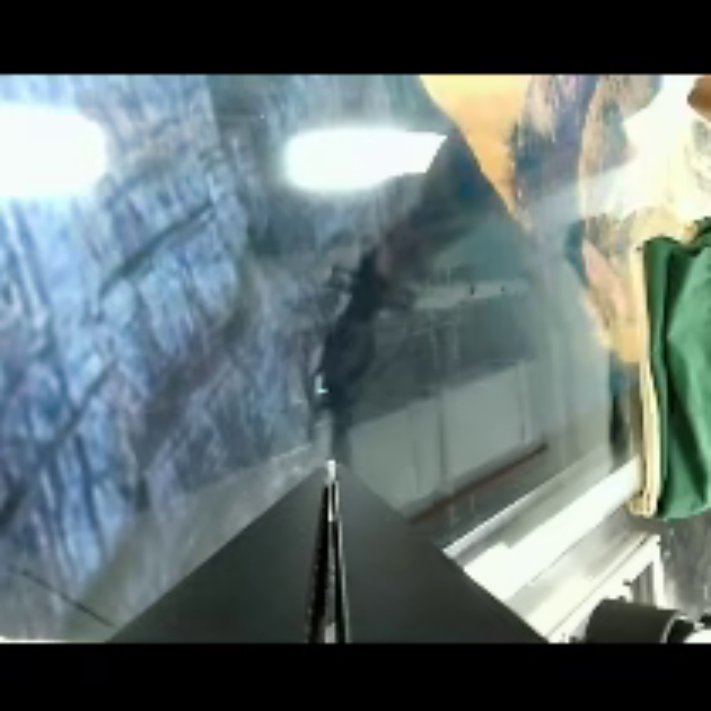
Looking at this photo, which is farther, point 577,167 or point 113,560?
point 577,167

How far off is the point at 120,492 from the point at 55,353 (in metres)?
0.08

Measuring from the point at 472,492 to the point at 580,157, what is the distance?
34.4 centimetres

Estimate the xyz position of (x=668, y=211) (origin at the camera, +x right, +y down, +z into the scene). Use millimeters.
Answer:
(359, -165, 949)

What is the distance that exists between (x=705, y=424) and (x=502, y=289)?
15.48 inches

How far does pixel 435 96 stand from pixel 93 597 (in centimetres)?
41.4

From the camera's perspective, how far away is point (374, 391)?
545 mm

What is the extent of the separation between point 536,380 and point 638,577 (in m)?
0.31

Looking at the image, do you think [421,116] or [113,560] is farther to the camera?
[421,116]

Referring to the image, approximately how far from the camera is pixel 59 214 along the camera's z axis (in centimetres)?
36.8

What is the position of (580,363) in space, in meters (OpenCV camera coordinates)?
(0.213, 0.008, 0.779)

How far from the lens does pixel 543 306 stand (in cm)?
72.0

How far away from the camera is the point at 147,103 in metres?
0.41

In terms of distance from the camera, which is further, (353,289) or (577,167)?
(577,167)

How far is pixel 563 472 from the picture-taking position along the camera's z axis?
758 mm

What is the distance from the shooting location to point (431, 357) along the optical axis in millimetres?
595

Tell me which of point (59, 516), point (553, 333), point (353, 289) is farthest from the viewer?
point (553, 333)

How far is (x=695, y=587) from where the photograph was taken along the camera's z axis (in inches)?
41.29

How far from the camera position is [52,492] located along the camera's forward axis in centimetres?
36.7

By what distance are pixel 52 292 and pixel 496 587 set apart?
1.475 ft

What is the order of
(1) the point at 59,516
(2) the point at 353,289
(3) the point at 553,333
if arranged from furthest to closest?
1. (3) the point at 553,333
2. (2) the point at 353,289
3. (1) the point at 59,516

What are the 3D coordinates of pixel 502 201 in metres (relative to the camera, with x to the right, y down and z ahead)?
(0.120, -0.125, 0.668)

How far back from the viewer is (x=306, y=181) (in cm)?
49.4
